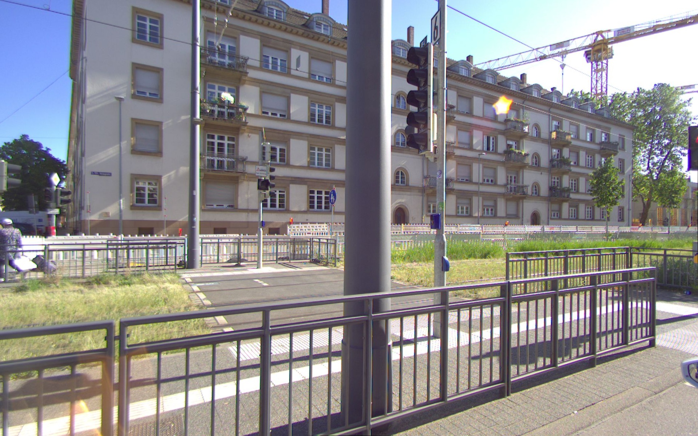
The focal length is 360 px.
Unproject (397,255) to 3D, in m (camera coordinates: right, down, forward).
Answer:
(1.88, 1.40, 14.73)

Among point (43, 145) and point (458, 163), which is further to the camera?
point (43, 145)

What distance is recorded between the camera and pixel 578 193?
44.7 m

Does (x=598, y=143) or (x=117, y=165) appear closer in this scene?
(x=117, y=165)

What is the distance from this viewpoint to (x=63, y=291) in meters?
7.31

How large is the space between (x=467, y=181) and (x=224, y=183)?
2270 centimetres

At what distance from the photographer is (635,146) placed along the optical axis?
55.3 m

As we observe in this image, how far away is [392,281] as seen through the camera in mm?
9198

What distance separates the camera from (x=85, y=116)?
1995 centimetres

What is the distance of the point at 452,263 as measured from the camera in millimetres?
13404

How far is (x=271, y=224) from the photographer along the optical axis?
83.7 ft

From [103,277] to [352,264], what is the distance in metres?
7.04

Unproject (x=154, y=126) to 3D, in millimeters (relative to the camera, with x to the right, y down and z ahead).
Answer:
(-12033, -5537, 21822)

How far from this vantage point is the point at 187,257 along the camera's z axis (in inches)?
469

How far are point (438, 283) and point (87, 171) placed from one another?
20.6 metres

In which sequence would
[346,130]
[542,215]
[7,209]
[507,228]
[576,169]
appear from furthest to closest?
[576,169] → [542,215] → [7,209] → [507,228] → [346,130]

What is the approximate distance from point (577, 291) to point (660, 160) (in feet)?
201

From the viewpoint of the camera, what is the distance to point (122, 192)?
20.8m

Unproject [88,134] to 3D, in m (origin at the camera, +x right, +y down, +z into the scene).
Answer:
(-14.74, -4.64, 20.02)

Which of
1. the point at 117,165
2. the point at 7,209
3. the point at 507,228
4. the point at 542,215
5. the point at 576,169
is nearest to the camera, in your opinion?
the point at 117,165

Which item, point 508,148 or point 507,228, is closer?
point 507,228

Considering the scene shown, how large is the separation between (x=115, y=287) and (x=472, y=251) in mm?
14167

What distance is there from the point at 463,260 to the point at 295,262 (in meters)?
6.49
